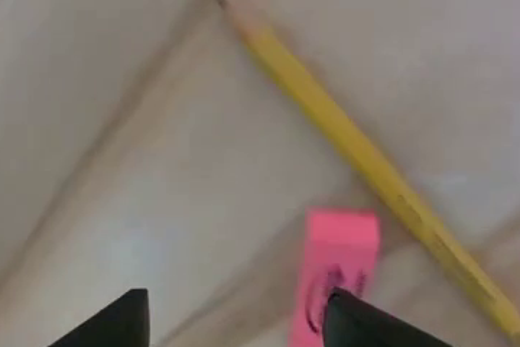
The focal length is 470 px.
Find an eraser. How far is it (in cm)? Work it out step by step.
Position in the image: (341, 239)
Opposite edges: (299, 279), (364, 289)
Size in the image = √((364 - 299)² + (289 - 279)²) = 66 px
Actual size ≈ 2.0 cm
Depth = focal length × actual size / size in the image = 470 × 2.0 / 66 = 14.2 cm
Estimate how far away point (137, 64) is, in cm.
12.5
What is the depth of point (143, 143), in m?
0.135
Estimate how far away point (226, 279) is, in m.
0.154
